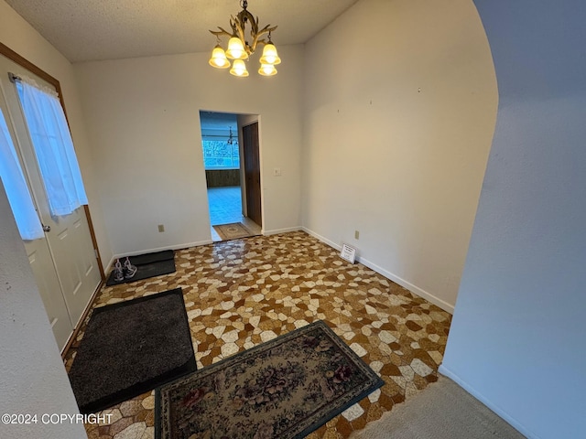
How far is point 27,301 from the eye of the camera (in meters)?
0.66

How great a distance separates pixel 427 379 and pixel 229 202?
21.5 feet

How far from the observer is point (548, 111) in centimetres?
102

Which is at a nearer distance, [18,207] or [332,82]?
[18,207]

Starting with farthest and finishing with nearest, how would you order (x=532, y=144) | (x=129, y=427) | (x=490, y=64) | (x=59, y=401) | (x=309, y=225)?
(x=309, y=225) > (x=490, y=64) > (x=129, y=427) > (x=532, y=144) > (x=59, y=401)

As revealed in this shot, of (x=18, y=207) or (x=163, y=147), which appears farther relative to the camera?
(x=163, y=147)

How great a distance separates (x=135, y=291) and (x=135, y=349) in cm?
95

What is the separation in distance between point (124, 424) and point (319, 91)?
13.3 ft

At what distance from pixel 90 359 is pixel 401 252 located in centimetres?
293

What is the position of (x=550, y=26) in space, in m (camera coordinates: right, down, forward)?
(1.00, -0.75, 0.91)

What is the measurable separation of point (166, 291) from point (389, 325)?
90.6 inches

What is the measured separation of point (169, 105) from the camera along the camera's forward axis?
10.6 feet

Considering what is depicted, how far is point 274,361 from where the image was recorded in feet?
5.59

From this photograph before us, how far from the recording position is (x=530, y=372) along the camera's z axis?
3.90 feet

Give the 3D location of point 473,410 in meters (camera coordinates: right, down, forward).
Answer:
(1.05, 1.11, 1.37)

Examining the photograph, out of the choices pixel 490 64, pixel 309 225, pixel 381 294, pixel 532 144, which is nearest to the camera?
pixel 532 144

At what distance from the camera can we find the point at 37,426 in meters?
0.64

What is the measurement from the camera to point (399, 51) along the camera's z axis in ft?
7.59

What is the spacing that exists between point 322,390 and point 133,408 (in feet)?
3.79

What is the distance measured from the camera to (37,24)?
1.93 m

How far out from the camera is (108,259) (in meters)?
3.14

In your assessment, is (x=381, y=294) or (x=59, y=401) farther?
(x=381, y=294)

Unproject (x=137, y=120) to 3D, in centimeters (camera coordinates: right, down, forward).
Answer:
(-206, -132, 312)
